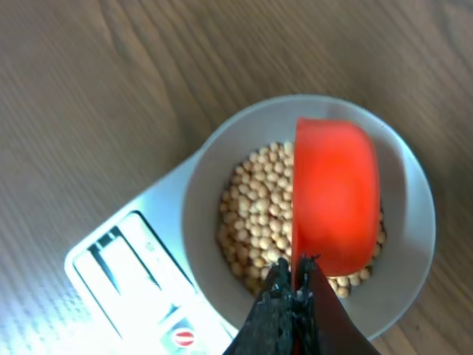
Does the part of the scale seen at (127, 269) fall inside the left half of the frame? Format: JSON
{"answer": "yes"}
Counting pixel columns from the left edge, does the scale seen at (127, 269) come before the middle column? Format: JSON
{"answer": "yes"}
